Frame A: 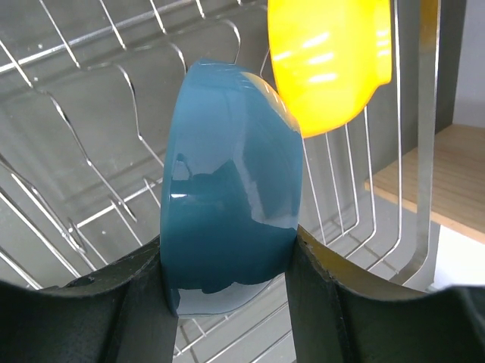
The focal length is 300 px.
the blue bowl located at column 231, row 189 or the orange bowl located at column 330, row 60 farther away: The orange bowl
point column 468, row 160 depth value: 38.6 centimetres
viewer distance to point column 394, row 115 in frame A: 38.9 centimetres
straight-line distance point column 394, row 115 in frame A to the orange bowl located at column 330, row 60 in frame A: 27.1 centimetres
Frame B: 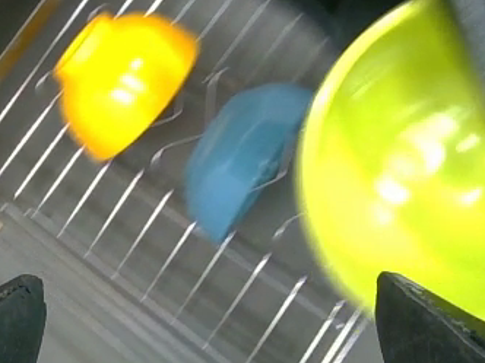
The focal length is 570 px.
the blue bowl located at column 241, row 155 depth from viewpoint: 34.5 centimetres
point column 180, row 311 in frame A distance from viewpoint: 10.6 centimetres
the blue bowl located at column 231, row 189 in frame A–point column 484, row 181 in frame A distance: 38.9 centimetres
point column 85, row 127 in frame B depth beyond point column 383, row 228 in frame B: 16.3 centimetres
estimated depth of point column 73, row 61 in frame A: 20.3 centimetres
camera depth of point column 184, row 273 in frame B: 43.0 centimetres
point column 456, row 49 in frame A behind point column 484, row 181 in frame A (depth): 5.7 centimetres
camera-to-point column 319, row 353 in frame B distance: 38.9 centimetres
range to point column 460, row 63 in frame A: 41.9 centimetres
